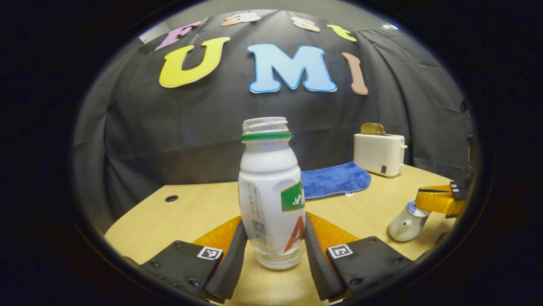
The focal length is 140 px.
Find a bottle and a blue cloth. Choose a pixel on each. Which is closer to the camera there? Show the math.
Bottle: pixel (272, 199), depth ≈ 8.9 cm
Blue cloth: pixel (342, 179), depth ≈ 38.6 cm
Depths: 8.9 < 38.6
Closer to the camera: bottle
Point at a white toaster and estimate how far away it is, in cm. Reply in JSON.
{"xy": [379, 149], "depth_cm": 43.4}
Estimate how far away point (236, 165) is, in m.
0.495
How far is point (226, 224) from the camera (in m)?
0.111
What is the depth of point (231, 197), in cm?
40.7
